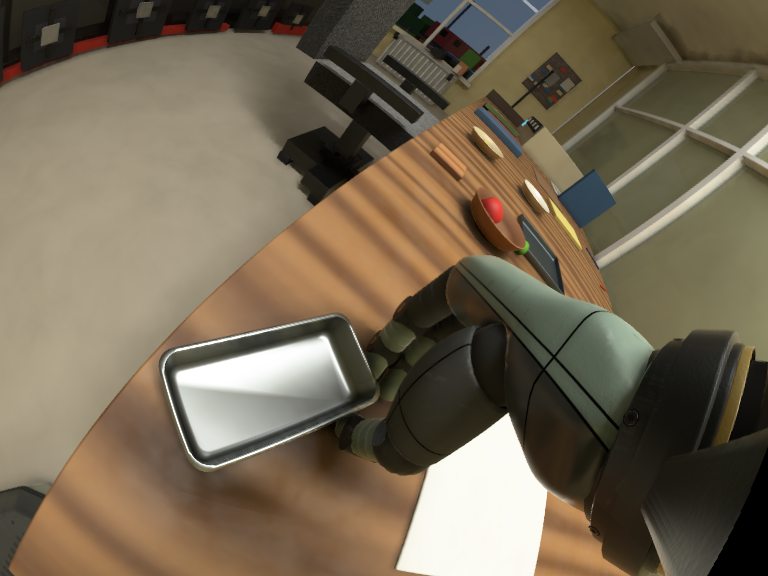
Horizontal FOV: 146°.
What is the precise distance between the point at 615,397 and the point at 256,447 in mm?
145

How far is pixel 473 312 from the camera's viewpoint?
11.3 centimetres

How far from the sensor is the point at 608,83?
287.1cm

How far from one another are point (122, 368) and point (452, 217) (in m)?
0.92

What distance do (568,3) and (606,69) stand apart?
1154 mm

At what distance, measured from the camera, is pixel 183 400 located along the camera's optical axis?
0.13 metres

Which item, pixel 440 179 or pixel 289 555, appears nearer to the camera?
pixel 289 555

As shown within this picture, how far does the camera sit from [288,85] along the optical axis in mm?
1847

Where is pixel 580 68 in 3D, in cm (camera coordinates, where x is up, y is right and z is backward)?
(325.5, 291.4, -293.9)

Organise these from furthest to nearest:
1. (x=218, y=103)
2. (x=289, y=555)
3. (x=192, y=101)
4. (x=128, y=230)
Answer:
(x=218, y=103) > (x=192, y=101) > (x=128, y=230) > (x=289, y=555)

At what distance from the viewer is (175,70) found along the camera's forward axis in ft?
4.01

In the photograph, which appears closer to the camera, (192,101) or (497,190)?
(497,190)

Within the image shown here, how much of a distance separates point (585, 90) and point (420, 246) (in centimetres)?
502.3

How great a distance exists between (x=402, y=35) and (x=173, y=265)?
4369 millimetres

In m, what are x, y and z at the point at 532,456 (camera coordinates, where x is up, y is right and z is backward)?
(-0.044, 0.039, -0.063)

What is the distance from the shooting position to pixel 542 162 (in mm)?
1700

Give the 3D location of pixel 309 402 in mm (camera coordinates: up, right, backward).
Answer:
(-71, -46, -174)

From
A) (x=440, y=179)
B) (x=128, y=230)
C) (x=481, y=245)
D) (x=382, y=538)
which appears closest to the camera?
(x=382, y=538)

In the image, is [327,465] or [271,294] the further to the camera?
[271,294]

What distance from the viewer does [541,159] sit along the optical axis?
1691mm

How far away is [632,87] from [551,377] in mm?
4671

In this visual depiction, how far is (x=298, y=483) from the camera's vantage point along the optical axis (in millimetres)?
146

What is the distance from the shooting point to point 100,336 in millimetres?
592
